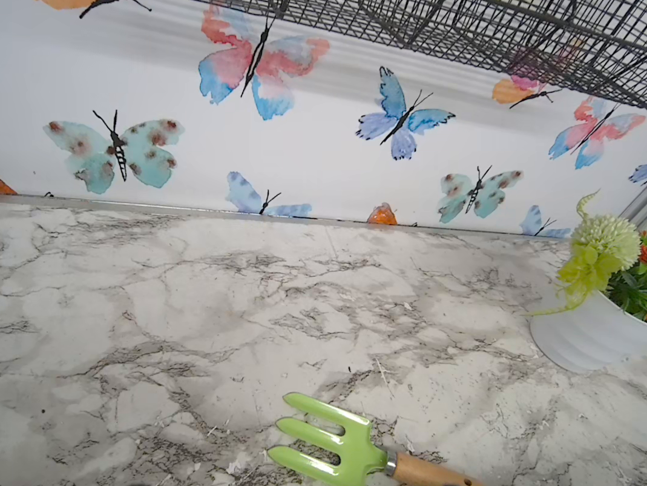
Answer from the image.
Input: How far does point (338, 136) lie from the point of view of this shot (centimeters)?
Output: About 56.1 centimeters.
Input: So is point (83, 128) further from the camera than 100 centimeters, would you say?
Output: No.
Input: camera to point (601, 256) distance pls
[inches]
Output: About 17.8 inches.
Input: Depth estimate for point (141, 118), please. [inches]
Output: About 18.3 inches.
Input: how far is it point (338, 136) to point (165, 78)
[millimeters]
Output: About 227 millimeters.
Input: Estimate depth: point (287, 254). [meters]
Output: About 0.532 meters.
